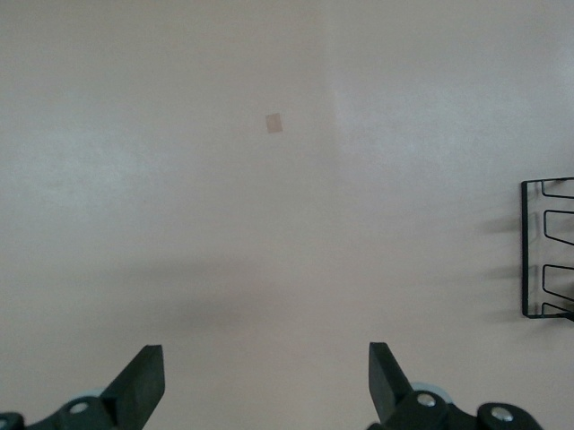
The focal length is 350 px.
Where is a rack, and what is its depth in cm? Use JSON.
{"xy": [547, 197], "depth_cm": 55.6}
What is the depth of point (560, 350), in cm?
57.5
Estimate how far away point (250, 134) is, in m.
0.567
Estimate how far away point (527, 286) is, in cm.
56.7
